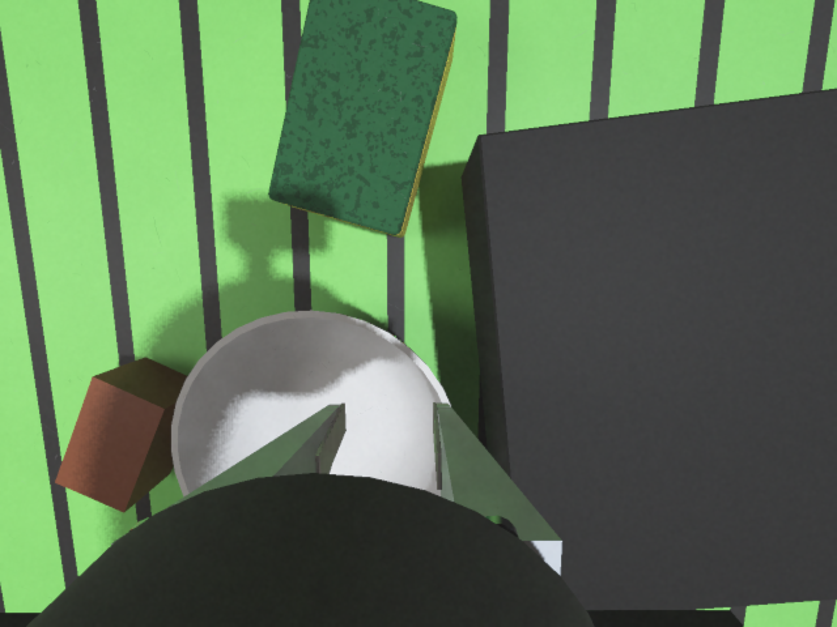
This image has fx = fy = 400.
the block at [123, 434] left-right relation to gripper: left
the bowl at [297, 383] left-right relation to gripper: left
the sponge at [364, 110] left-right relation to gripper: left
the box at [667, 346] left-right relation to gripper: right
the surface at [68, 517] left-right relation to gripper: left
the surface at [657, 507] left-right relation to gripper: right
